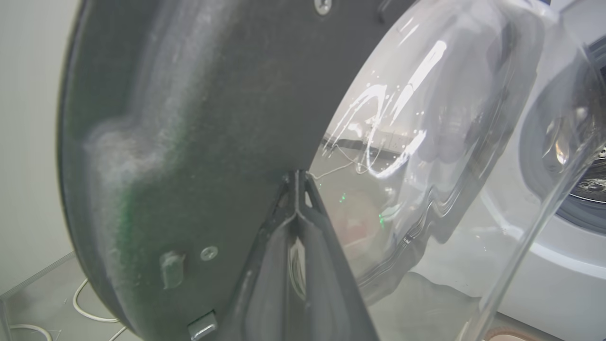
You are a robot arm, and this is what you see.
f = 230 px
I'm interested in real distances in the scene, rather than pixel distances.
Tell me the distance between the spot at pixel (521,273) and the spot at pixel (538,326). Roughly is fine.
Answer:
16 cm.
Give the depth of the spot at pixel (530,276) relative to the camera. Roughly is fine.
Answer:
43 cm.
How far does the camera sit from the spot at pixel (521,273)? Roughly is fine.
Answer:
44 cm.
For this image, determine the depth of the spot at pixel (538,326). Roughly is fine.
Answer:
47 cm.
